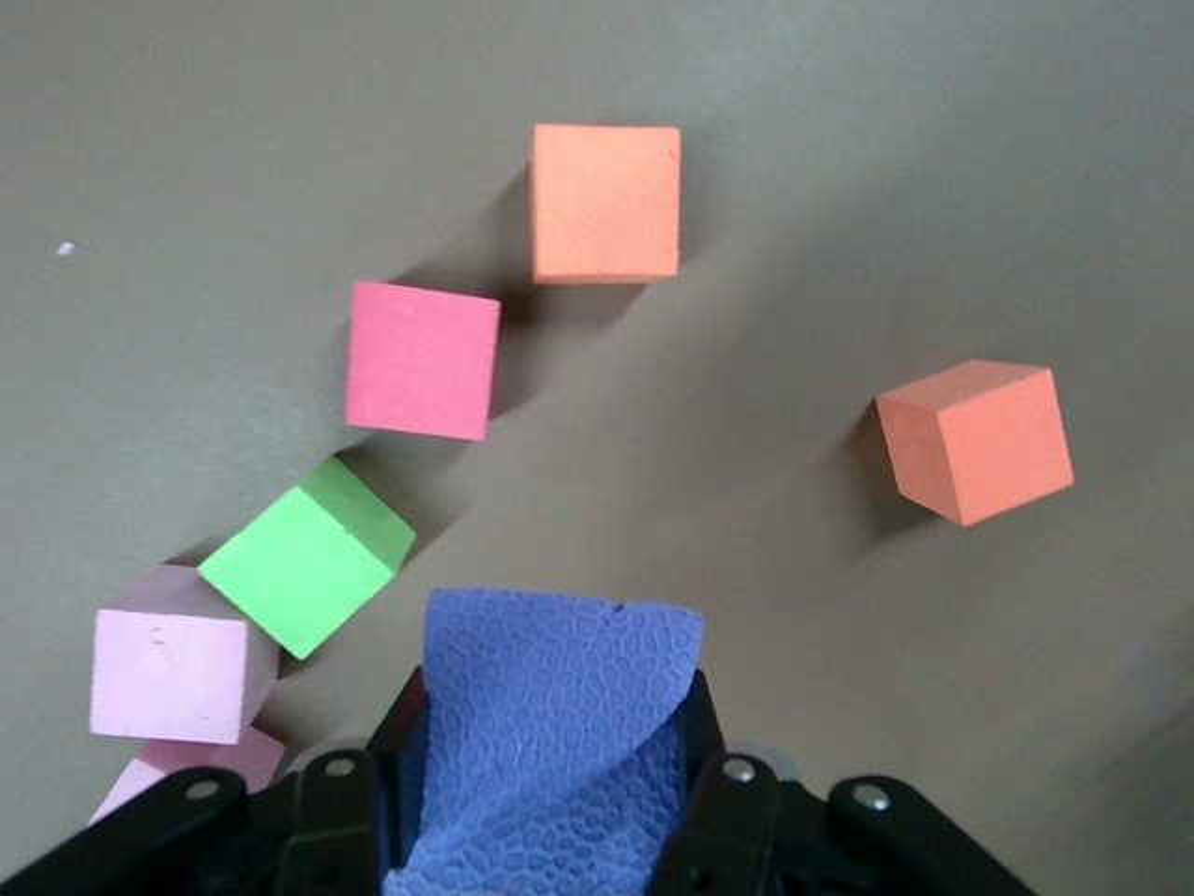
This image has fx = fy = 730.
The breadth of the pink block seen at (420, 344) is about 5.9 centimetres.
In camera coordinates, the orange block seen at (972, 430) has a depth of 33.6 centimetres.
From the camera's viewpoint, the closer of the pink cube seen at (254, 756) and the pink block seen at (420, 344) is the pink block.
